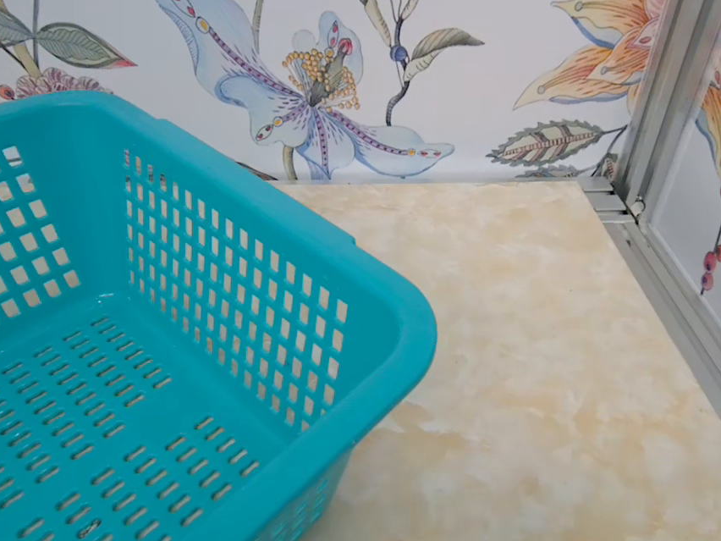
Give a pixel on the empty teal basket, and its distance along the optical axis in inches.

(419, 331), 8 inches

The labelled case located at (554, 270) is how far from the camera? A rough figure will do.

No labelled case in view, so I can't say.

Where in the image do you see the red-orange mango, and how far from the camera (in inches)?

This photo doesn't show any red-orange mango.

